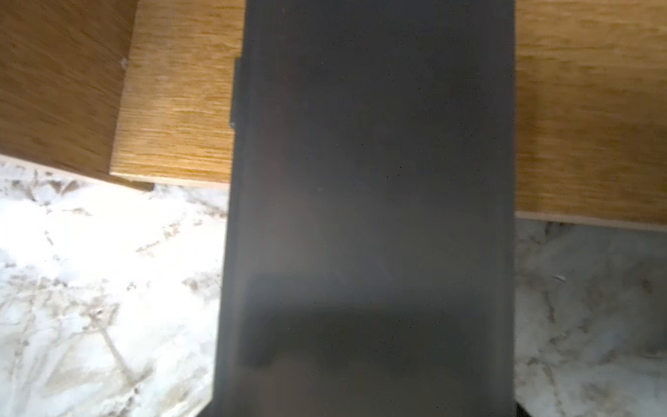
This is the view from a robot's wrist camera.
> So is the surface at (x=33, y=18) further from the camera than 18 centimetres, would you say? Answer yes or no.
no
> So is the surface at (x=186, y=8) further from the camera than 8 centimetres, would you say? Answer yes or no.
yes
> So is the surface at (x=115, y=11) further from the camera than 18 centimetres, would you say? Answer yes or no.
no
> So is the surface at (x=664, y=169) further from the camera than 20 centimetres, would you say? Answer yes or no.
no
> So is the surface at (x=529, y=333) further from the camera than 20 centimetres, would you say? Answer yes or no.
no
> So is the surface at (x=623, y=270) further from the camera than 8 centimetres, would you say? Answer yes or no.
yes
